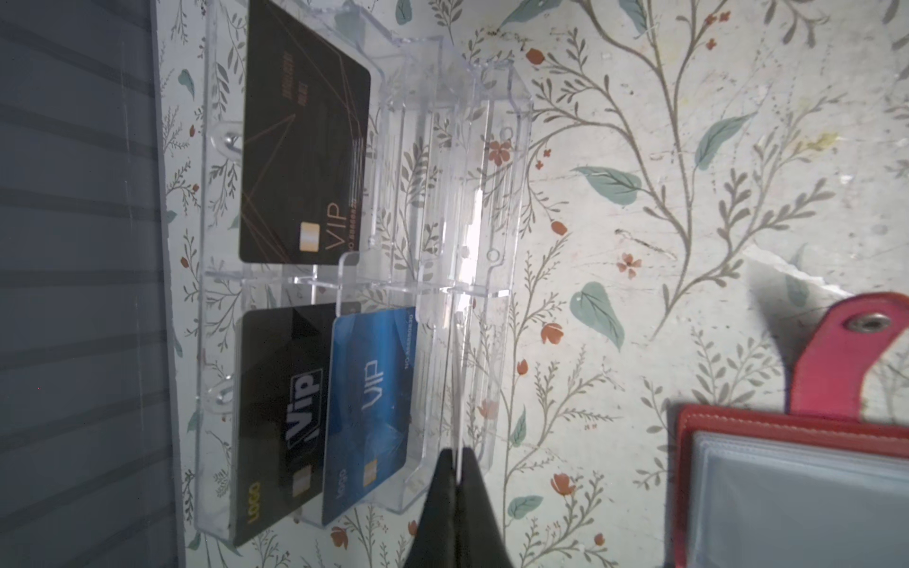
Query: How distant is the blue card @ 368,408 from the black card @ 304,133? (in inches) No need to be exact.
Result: 4 inches
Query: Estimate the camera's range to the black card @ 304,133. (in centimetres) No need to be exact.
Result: 12 centimetres
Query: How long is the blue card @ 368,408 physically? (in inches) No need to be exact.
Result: 3 inches
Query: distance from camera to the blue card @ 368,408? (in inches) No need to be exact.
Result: 6 inches
